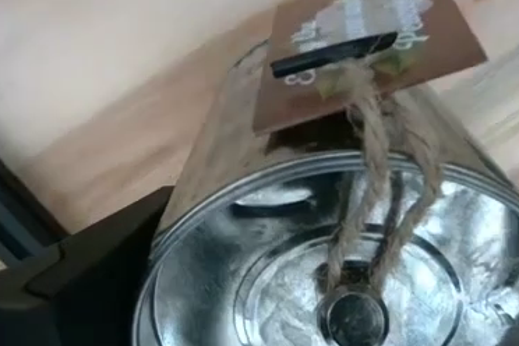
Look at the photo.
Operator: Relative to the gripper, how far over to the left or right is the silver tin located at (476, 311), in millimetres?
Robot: Right by 24 mm.
